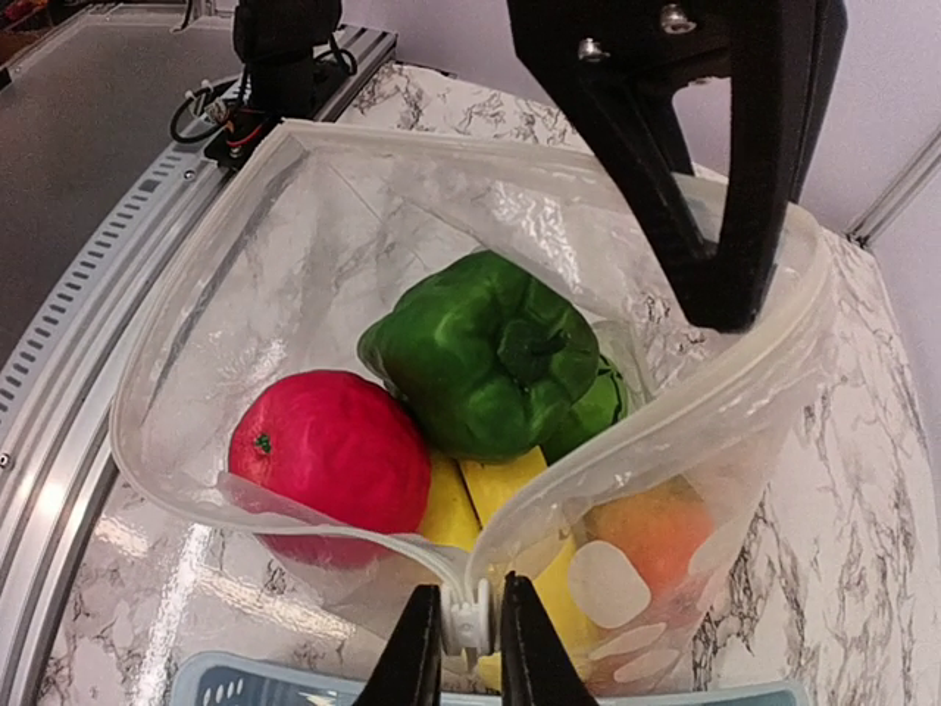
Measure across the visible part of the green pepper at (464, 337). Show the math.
Physical size ≈ 6.9 cm
Edge pixels: (413, 286), (555, 428)
Apparent size = √((555 - 413)² + (428 - 286)²) = 201 px
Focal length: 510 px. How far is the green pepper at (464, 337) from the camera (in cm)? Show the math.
Distance from the camera = focal length · physical size / apparent size = 510 · 6.9 / 201 = 17.5 cm
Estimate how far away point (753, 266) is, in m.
0.086
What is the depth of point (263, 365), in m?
0.305
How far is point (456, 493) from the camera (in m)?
0.187
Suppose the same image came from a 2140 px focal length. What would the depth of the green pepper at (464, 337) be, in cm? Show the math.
Distance from the camera = focal length · physical size / apparent size = 2140 · 6.9 / 201 = 73.5 cm
